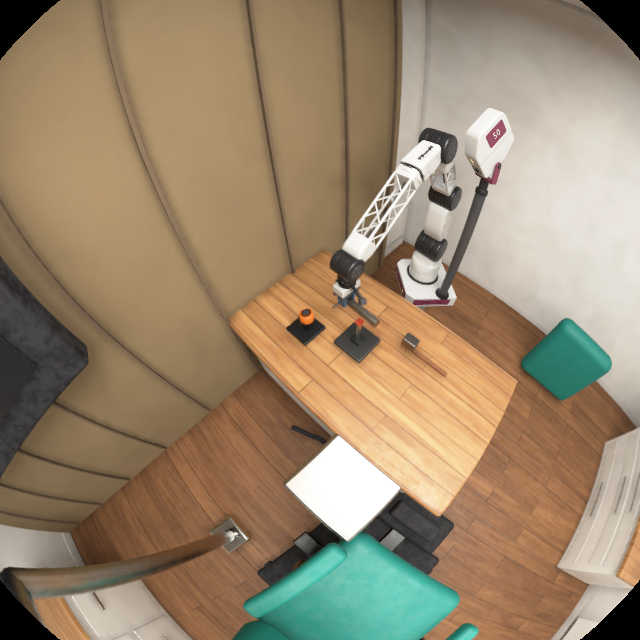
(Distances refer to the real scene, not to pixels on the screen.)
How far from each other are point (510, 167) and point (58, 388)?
290.4 centimetres

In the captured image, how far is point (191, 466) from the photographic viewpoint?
1471 mm

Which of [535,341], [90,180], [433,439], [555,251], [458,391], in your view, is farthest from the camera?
[535,341]

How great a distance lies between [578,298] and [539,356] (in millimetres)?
762

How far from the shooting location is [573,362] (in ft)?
3.894

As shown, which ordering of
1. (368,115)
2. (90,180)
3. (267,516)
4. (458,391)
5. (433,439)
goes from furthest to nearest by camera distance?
1. (267,516)
2. (368,115)
3. (458,391)
4. (433,439)
5. (90,180)

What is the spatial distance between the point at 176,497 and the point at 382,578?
154.7cm

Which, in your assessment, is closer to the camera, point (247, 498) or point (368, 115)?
point (368, 115)

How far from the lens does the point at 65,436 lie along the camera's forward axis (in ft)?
2.306

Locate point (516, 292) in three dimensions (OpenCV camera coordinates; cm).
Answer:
(199.9, -28.0, 196.8)

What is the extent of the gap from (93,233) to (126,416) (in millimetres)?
1014

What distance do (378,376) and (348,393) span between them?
0.498 ft

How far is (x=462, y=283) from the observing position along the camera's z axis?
7.646 feet

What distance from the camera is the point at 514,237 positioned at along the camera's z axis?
167.6 cm

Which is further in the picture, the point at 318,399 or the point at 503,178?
the point at 503,178

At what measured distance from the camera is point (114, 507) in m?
1.168

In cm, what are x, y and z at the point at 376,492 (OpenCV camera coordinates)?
(21.2, 64.6, 75.9)

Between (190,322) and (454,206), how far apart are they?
55.54 inches

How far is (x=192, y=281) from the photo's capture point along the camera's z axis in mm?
976

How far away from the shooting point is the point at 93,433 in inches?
33.91

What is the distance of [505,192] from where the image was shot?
1.493 m

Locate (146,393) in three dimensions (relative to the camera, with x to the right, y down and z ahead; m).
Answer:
(-0.936, 0.397, 1.074)
